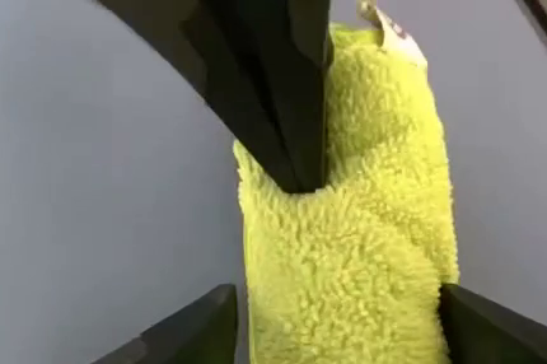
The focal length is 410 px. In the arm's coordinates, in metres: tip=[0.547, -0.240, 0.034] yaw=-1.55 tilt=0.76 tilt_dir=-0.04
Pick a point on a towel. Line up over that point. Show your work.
Towel: pixel (347, 293)
Spot straight below the gripper: (336, 304)
Error right in the image: about 0.001 m
Error up in the image: about 0.000 m
Image right, in the arm's axes = (cos(yaw), sin(yaw)) = (cos(-1.55), sin(-1.55)) = (0.021, -1.000)
Image up, in the arm's axes = (-sin(yaw), cos(yaw)) = (1.000, 0.021)
Move = error right * image right + error up * image up = 0.001 * (0.021, -1.000) + 0.000 * (1.000, 0.021) = (0.000, -0.001) m
Goal = tip + move = (0.547, -0.240) + (0.000, -0.001) = (0.547, -0.241) m
Length of the move = sqrt(0.000^2 + (-0.001)^2) = 0.001 m
Lined up to begin with (within 0.02 m)? 0.001 < 0.02, so yes
